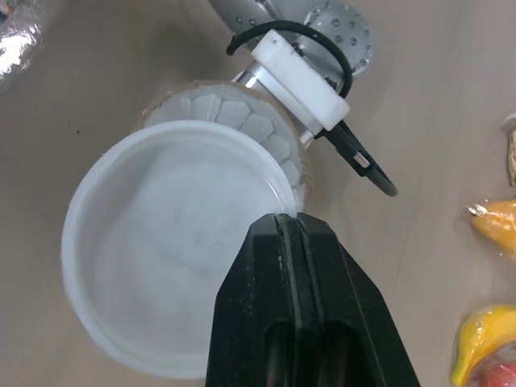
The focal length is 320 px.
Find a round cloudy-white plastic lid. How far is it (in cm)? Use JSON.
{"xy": [164, 210], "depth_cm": 10.8}
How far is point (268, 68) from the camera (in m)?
0.16
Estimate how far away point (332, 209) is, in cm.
27.6
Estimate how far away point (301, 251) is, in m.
0.07
